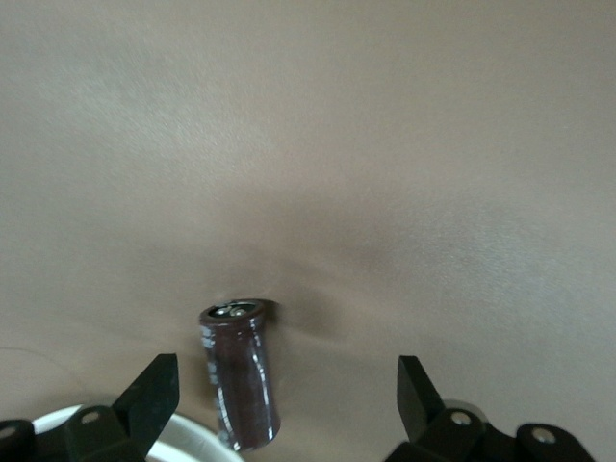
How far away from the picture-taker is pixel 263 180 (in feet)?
0.577

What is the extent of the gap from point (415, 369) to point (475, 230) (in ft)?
0.270

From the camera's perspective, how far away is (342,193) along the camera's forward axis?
0.585 ft

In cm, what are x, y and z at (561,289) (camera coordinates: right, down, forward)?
(12.9, 2.8, 19.0)

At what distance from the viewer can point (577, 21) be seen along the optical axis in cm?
17.1

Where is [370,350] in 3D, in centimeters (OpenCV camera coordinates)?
(3.0, 5.9, 19.1)

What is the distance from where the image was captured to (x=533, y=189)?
18.2 centimetres

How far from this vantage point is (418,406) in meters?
0.120

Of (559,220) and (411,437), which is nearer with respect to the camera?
(411,437)

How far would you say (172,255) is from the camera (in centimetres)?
17.9

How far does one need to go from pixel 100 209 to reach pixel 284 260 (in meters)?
0.090

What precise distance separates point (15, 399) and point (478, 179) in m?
0.255

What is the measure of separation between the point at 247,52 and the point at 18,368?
7.49 inches

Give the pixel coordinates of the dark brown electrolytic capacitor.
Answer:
[242,374]

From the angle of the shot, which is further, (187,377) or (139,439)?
(187,377)

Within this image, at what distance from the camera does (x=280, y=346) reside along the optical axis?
0.619 feet

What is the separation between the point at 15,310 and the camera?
0.180m

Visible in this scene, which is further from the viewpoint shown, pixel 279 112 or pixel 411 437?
pixel 279 112
